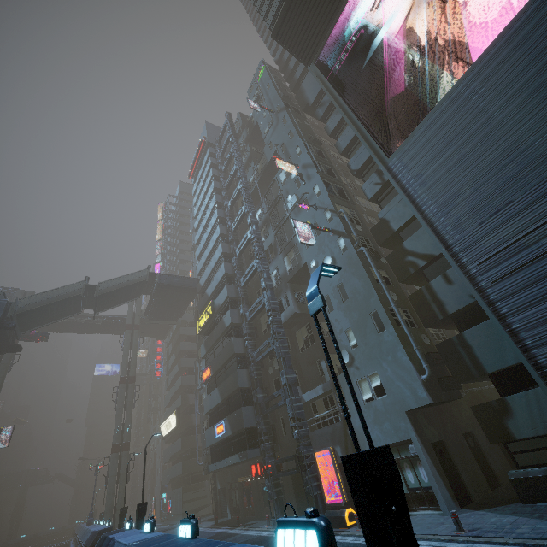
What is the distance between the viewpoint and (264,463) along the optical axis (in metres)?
19.5

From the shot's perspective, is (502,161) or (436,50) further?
(436,50)

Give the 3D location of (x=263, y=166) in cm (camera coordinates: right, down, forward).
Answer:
(-117, -1276, 3253)

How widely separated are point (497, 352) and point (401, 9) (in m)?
47.4

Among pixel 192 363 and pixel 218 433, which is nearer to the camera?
pixel 218 433

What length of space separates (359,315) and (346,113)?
13.5 meters

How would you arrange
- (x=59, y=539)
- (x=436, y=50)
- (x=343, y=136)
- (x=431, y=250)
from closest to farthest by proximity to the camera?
(x=431, y=250), (x=343, y=136), (x=436, y=50), (x=59, y=539)

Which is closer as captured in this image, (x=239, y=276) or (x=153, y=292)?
(x=239, y=276)

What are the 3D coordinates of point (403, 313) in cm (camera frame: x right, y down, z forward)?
(784, 239, 1645)

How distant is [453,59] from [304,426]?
39.0 metres

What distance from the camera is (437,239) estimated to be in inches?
467

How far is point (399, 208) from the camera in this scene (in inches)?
682

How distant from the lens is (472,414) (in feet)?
53.3

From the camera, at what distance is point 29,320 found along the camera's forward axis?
95.0 feet

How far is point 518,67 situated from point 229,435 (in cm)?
2804

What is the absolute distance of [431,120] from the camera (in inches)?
515

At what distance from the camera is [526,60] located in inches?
399

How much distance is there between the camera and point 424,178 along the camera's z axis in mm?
12945

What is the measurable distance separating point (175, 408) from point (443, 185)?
1840 inches

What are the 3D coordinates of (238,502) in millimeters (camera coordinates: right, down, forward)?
(-3372, 22270, 26641)

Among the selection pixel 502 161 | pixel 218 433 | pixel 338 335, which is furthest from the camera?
pixel 218 433

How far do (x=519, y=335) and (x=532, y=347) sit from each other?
1.57 feet

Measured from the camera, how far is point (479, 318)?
43.4ft
